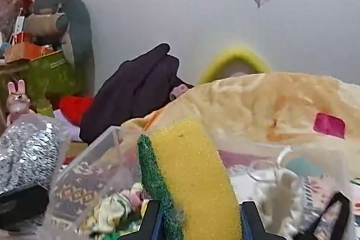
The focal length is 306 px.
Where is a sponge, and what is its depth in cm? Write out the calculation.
Location: (194, 200)
Opposite edges: (163, 211), (233, 188)
Size in the image = √((233 − 163)² + (211 − 188)²) = 74 px
Physical size ≈ 2.8 cm
Distance = focal length × physical size ÷ size in the image = 306 × 2.8 ÷ 74 = 11.6 cm
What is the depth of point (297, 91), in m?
0.788
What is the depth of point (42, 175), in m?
0.159
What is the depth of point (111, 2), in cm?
160.9
